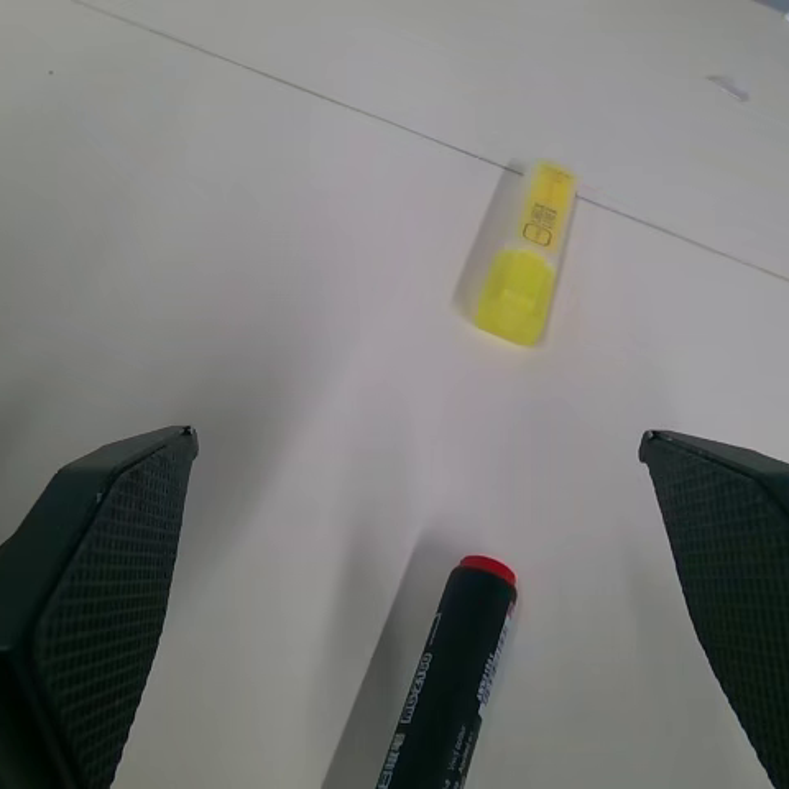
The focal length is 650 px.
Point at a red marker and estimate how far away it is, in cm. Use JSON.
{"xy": [442, 692], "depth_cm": 15.7}
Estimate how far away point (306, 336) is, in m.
0.236
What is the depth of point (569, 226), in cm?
31.6
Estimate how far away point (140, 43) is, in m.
0.329
